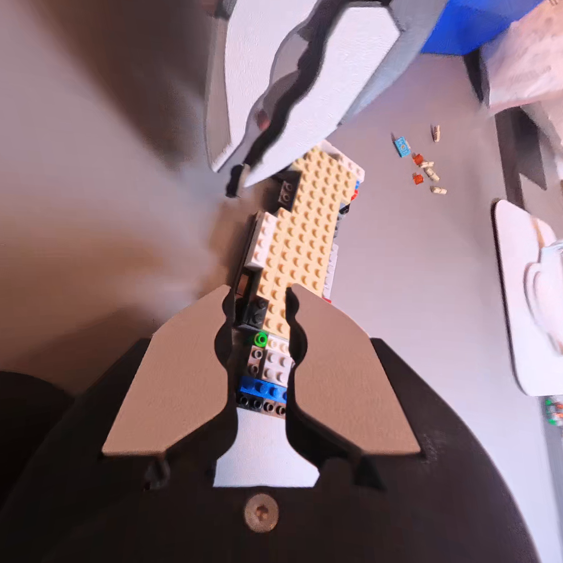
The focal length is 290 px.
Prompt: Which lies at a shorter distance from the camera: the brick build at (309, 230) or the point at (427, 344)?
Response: the brick build at (309, 230)

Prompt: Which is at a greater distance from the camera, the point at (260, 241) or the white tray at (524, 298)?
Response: the white tray at (524, 298)

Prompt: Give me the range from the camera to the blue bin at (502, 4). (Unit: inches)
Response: around 13.0in

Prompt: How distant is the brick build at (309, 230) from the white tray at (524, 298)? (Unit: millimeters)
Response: around 320mm

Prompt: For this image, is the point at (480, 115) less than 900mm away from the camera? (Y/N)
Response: Y

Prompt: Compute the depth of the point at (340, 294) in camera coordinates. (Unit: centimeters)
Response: around 21.1cm

